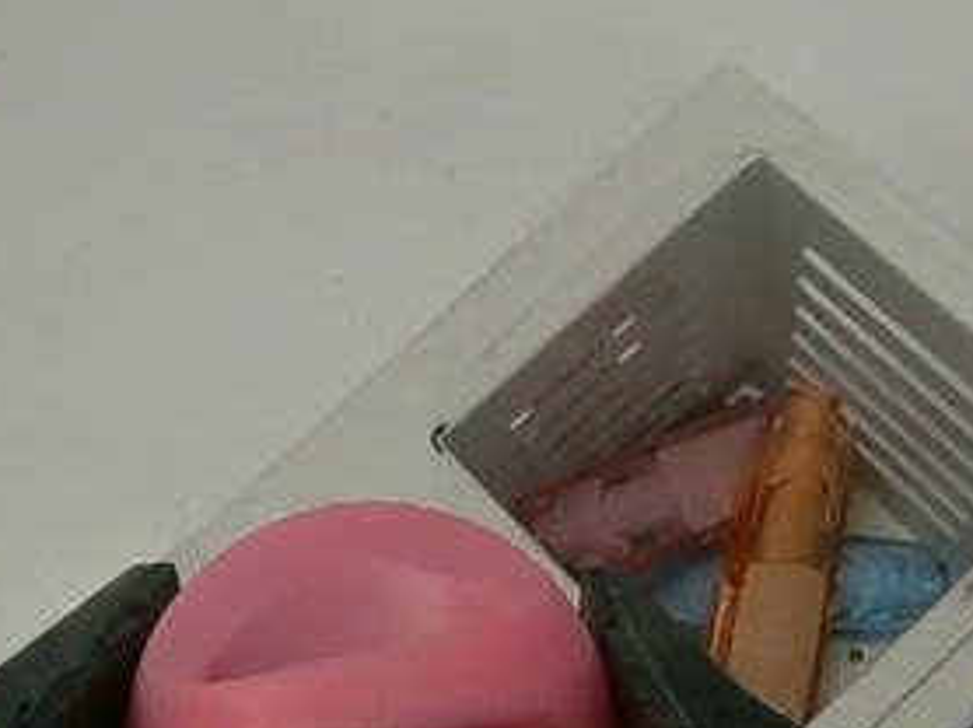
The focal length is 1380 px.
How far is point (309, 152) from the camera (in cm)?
40.7
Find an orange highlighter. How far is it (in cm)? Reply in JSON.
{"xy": [785, 540], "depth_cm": 27.3}
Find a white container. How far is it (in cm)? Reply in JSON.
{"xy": [729, 264], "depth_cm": 25.2}
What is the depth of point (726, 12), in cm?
39.8
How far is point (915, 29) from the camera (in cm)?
38.5
